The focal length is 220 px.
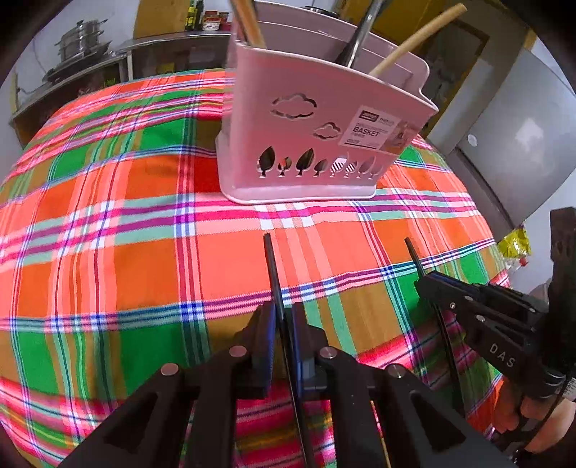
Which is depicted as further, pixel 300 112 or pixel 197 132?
pixel 197 132

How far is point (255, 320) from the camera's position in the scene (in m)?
0.100

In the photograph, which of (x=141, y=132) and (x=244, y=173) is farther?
(x=141, y=132)

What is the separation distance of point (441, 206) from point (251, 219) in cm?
24.0

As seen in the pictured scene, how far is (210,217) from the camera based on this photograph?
14.4 centimetres

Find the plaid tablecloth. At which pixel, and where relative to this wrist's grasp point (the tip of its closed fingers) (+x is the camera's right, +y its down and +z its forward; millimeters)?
(107, 252), offset (-118, -35, -19)

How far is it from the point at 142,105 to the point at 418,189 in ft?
1.192

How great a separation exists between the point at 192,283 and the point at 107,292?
0.192ft

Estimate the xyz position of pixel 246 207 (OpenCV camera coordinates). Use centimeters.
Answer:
(-2.9, -3.2, 15.7)

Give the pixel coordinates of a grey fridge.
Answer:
(511, 136)

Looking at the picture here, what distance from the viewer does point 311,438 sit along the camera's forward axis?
9.4 cm

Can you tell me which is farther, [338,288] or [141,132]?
[141,132]

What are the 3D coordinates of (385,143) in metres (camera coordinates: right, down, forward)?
(0.075, -0.082, 0.141)

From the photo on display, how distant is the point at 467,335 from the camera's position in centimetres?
10.0

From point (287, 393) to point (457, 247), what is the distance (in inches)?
9.24

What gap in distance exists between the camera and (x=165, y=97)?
20.3 centimetres

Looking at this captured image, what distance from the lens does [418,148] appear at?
285 millimetres

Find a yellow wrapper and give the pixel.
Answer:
(514, 245)

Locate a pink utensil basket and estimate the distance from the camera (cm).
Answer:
(306, 143), 13.0 cm

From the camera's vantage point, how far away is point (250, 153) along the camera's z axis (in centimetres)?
12.7

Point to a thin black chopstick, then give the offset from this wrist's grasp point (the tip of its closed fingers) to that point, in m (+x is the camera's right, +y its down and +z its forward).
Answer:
[270,262], offset (-0.009, -0.028, 0.010)

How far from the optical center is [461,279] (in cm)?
18.0
